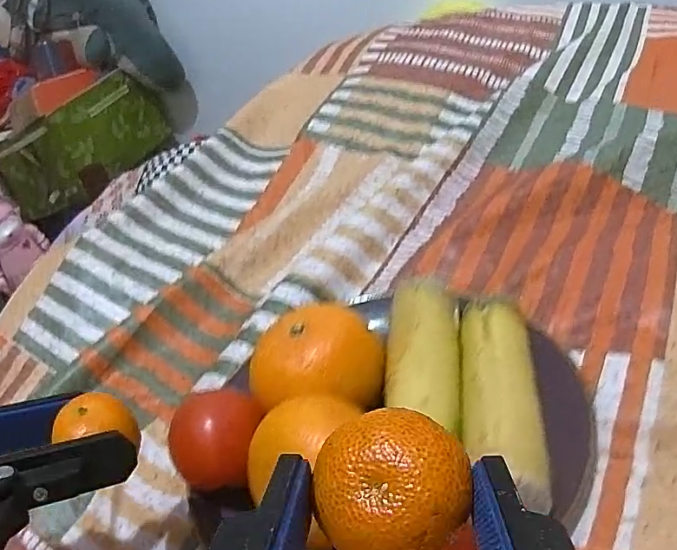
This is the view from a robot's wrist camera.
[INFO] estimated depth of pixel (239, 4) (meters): 1.412
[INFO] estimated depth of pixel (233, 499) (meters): 0.235
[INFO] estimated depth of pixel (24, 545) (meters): 0.245
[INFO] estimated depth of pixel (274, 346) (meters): 0.252
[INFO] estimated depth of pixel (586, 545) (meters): 0.175
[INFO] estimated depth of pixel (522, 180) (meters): 0.373
